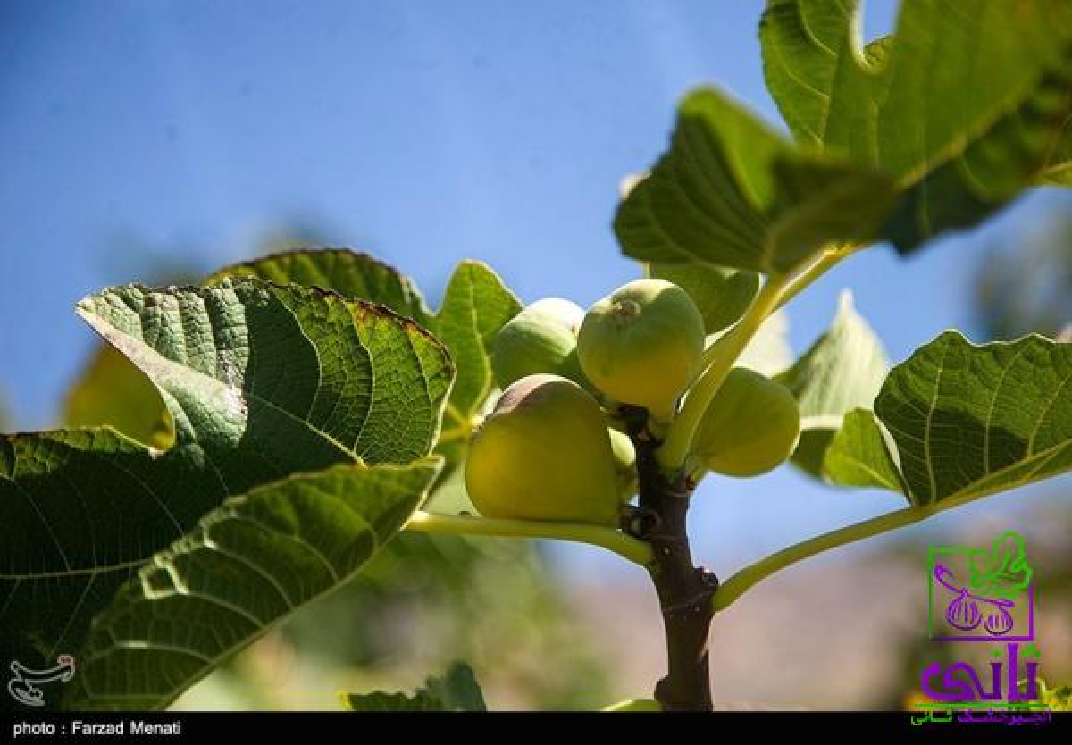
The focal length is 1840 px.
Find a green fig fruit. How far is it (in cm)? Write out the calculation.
Pixel: (544, 456)
Endpoints: (486, 418), (619, 506)
Span in the image = sqrt((619 - 486)^2 + (506 - 418)^2) = 159 px
True span: about 4.5 cm
Distance = focal length * true span / span in the image = 1840 * 4.5 / 159 = 52.1 cm
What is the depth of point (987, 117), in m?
0.43
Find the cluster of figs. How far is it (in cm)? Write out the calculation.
Pixel: (586, 397)
Endpoints: (472, 436), (783, 386)
Span in the image = sqrt((783 - 472)^2 + (436 - 386)^2) = 315 px
True span: about 8.9 cm
Distance = focal length * true span / span in the image = 1840 * 8.9 / 315 = 52.0 cm
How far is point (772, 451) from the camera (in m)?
0.56
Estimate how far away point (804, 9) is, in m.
0.51
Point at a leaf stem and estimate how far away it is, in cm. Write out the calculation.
Pixel: (535, 531)
Endpoints: (410, 518), (651, 547)
Span in the image = sqrt((651 - 410)^2 + (547 - 518)^2) = 243 px
True span: about 6.8 cm
Distance = focal length * true span / span in the image = 1840 * 6.8 / 243 = 51.5 cm
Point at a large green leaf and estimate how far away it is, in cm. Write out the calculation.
Pixel: (240, 577)
Endpoints: (65, 695), (433, 460)
Span in the image = sqrt((433 - 65)^2 + (695 - 460)^2) = 437 px
True span: about 10.9 cm
Distance = focal length * true span / span in the image = 1840 * 10.9 / 437 = 45.9 cm
